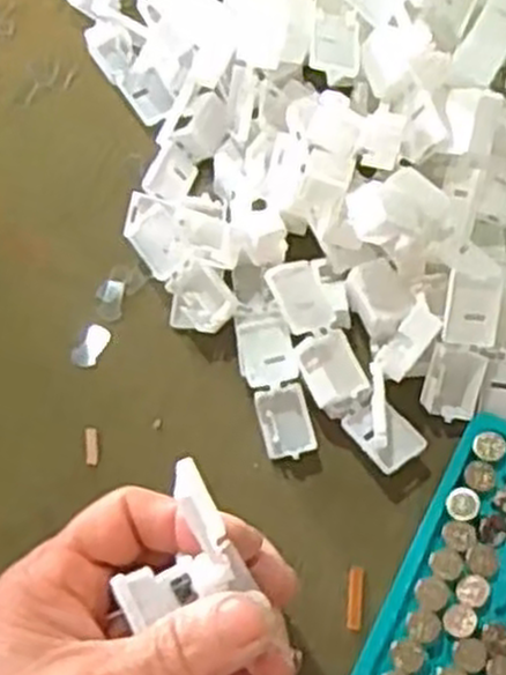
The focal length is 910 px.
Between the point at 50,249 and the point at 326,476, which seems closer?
the point at 326,476

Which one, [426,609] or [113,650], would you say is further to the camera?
[426,609]

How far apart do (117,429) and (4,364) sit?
0.053 meters

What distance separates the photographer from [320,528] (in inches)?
13.09

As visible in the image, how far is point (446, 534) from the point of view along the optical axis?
0.322m

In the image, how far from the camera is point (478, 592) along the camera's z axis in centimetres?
31.2

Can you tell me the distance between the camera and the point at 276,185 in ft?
1.211

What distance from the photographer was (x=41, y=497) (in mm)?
336

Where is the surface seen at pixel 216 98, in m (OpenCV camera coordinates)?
(-0.016, -0.102, 0.396)

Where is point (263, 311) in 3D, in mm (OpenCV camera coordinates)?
(4, -10, 359)

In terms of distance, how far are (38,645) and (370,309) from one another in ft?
0.555

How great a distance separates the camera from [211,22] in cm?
40.2

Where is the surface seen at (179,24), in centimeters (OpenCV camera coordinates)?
(-3.3, -13.7, 40.7)

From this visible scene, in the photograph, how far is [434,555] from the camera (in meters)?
0.318

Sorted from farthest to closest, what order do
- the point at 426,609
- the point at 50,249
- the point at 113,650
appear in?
the point at 50,249 > the point at 426,609 > the point at 113,650

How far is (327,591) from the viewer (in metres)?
0.322

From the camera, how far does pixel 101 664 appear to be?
24.7 centimetres

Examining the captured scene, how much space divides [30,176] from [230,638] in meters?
0.232

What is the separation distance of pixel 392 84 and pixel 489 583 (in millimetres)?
194

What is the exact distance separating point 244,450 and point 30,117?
0.186 m

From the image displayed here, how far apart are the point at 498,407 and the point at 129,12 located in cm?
24.8

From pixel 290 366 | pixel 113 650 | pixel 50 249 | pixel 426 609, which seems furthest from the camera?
pixel 50 249
